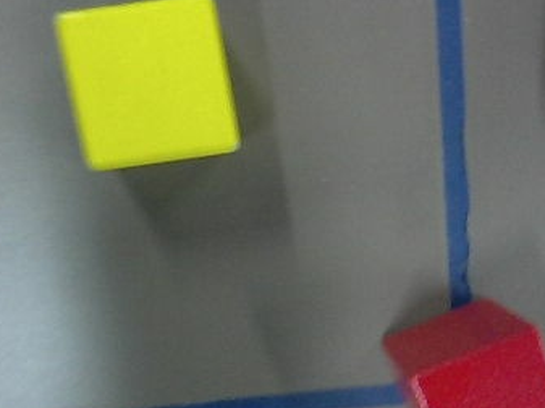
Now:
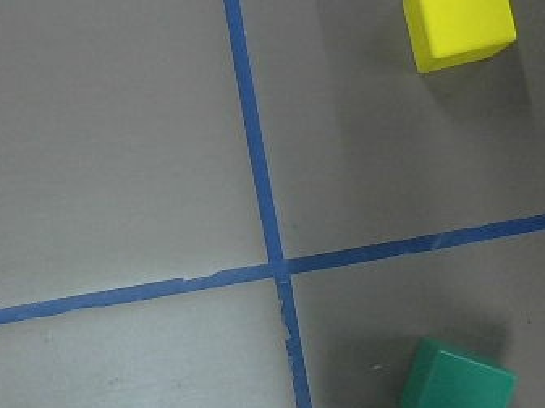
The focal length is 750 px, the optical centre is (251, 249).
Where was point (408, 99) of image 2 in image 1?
[96, 202]
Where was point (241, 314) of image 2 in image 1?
out of view
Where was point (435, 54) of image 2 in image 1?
[93, 167]
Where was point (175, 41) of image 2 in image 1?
out of view
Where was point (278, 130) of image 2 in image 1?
out of view
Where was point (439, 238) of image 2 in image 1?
out of view
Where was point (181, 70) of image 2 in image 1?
out of view
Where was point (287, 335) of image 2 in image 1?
out of view
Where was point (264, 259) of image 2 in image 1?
out of view
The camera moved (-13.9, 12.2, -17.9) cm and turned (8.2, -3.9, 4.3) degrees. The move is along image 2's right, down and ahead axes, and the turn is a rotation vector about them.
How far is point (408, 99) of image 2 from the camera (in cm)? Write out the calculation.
In image 1: (96, 202)
Lens distortion: small
Corrected for the turn = (96, 202) rotated by (-8.2, 3.9, -4.3) degrees = (149, 319)
Shift in x = 149 - 408 = -259 px
Pixels from centre = 149 - 251 = -102 px
Depth = (focal length * move right - pixels from centre * move ahead) / shift = (750 * (-13.9) - (-102) * (-17.9)) / (-259) = (-10425 - 1825.8) / (-259) = -12250.8 / (-259) = 47.3 cm
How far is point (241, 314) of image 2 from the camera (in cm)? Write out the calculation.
In image 1: out of view, so can't triangulate
Depth ~ 48.2 cm
